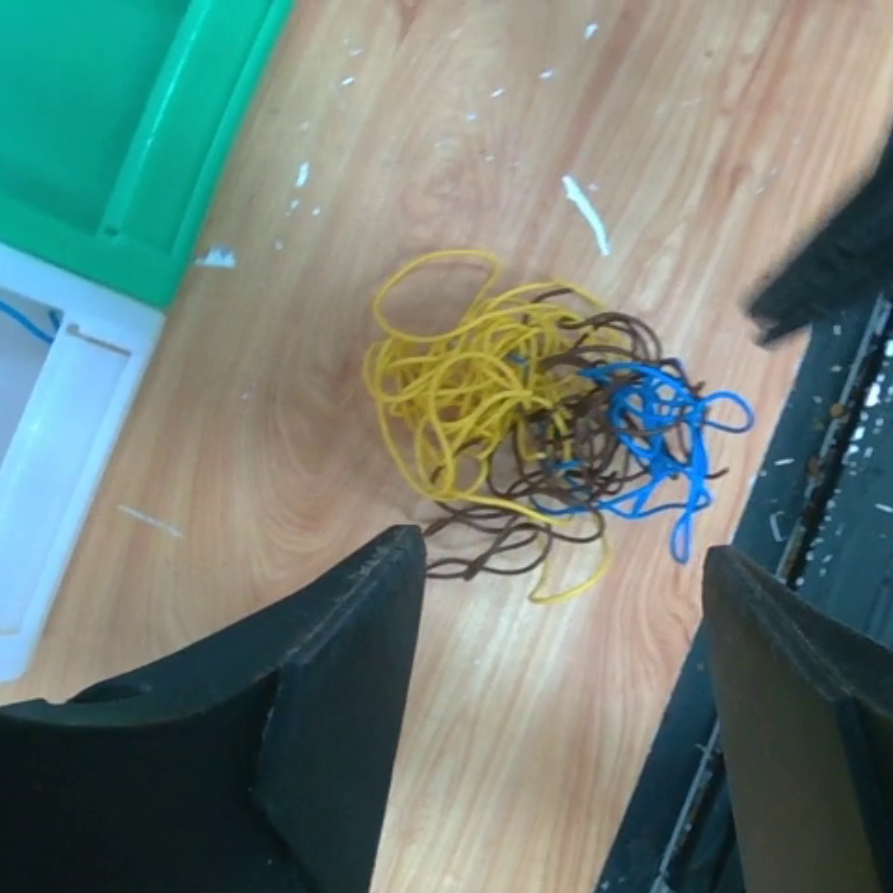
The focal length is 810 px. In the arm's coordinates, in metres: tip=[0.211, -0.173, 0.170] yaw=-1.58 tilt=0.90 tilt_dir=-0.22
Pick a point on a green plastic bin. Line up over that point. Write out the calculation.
Green plastic bin: at (38, 116)
Going straight down, the gripper lands at: (463, 504)
Gap right in the picture ~ -0.141 m
Gap up in the picture ~ 0.126 m
Picture right, in the arm's axes = (cos(yaw), sin(yaw)) = (cos(-1.58), sin(-1.58)) = (-0.009, -1.000)
Picture up, in the arm's axes = (-sin(yaw), cos(yaw)) = (1.000, -0.009)
Move = gap right * picture right + gap up * picture up = -0.141 * (-0.009, -1.000) + 0.126 * (1.000, -0.009) = (0.127, 0.140) m
Goal = tip + move = (0.211, -0.173) + (0.127, 0.140) = (0.338, -0.033) m
Length of the move = sqrt(0.127**2 + 0.140**2) = 0.189 m
Lined up to begin with (within 0.02 m)? 0.189 >= 0.02, so no
